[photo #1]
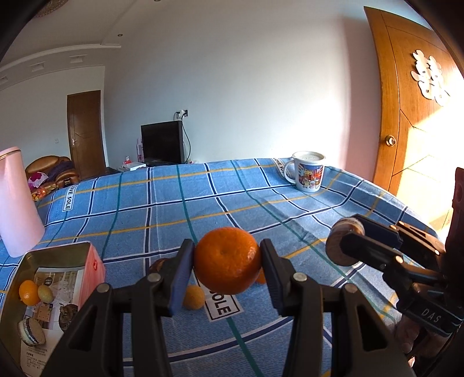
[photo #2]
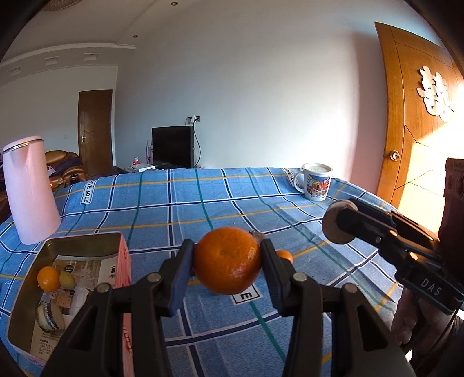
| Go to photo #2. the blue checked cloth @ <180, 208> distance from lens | 15.5 inches |
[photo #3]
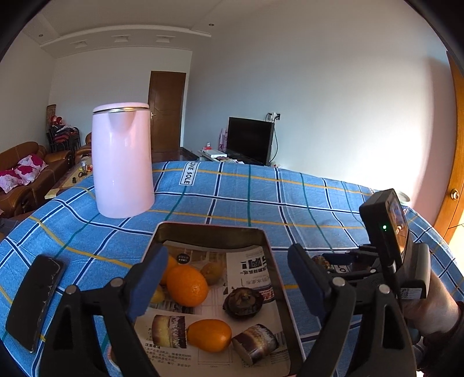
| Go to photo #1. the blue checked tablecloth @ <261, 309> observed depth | 6.2 inches |
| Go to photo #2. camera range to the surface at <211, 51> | 52.9 inches |
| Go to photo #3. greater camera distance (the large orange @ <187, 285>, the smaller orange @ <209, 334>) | the large orange |
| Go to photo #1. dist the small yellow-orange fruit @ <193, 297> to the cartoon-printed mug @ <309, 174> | 16.0 inches |
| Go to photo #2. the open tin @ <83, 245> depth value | 7.8 inches |
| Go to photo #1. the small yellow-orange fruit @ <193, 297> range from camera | 6.0 inches |
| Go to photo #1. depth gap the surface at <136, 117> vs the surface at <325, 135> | 48.8 inches |
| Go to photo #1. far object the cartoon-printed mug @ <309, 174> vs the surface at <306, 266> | the cartoon-printed mug @ <309, 174> |
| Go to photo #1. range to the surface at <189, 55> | 52.8 inches |
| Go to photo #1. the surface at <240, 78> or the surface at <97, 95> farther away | the surface at <97, 95> |
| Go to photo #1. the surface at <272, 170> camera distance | 20.3 inches |
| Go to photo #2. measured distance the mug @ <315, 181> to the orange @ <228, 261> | 17.6 inches |
